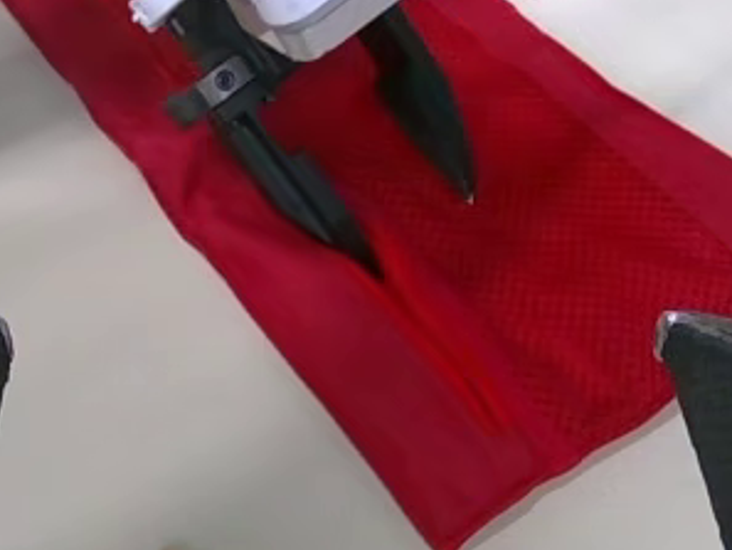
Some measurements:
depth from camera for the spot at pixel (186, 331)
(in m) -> approximately 0.296m
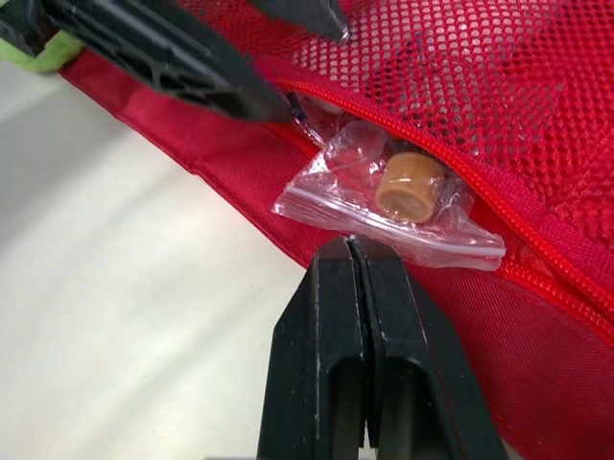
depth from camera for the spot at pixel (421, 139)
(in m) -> approximately 0.099m
